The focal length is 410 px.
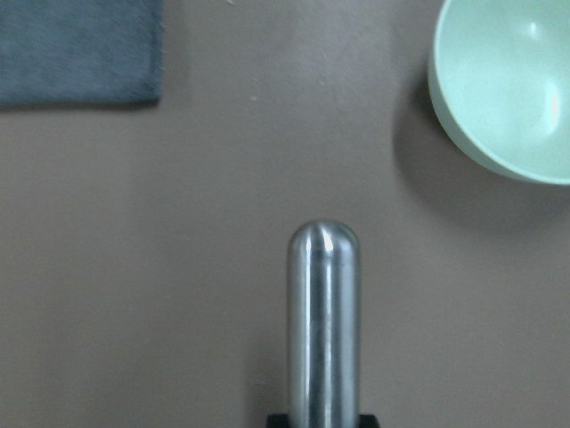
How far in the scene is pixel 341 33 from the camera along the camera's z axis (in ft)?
0.909

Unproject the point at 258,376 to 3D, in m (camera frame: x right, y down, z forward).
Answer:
(-0.017, 0.102, 0.257)

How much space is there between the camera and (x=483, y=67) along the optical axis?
10.56 inches

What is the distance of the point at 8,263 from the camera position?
261mm

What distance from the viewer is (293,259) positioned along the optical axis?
0.134m

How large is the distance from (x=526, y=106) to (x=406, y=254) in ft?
0.411

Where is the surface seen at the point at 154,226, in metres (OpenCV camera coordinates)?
(-0.085, 0.009, 0.265)

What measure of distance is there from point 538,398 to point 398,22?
0.852 feet

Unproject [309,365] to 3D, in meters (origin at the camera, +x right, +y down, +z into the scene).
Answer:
(0.007, 0.047, 0.127)

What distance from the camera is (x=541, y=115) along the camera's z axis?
268 millimetres

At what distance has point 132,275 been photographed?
262 mm

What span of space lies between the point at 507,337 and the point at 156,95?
0.894ft

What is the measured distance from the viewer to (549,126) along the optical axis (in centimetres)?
26.5

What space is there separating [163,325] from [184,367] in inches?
1.17

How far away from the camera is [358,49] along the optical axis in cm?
27.6

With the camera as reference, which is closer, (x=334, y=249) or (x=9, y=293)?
(x=334, y=249)

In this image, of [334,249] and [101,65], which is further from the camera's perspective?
[101,65]

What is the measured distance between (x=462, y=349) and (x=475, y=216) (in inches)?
3.37

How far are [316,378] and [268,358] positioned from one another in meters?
0.140

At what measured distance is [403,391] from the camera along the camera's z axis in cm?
25.6

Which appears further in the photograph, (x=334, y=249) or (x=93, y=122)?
(x=93, y=122)
